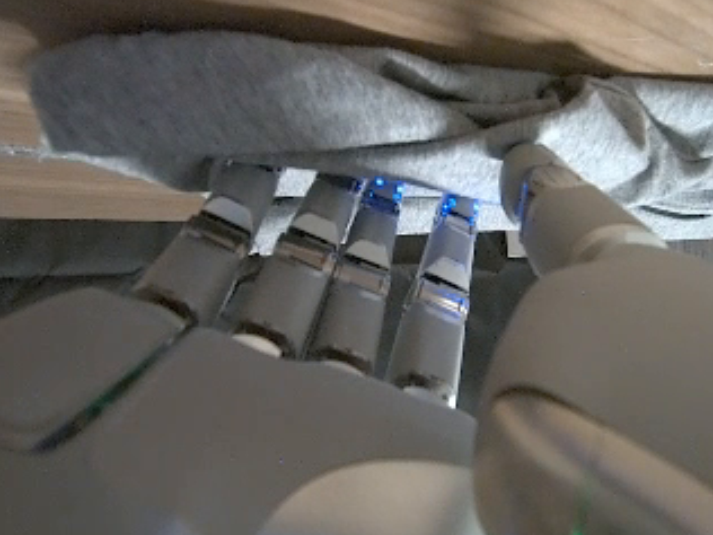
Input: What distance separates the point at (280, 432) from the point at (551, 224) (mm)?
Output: 58
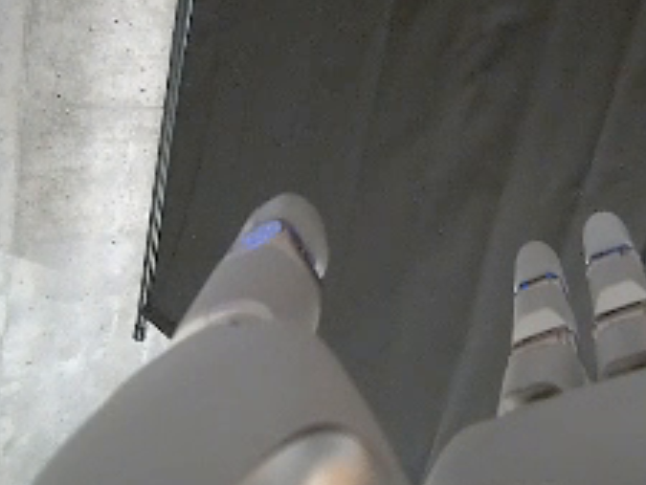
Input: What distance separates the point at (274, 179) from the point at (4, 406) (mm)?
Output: 649
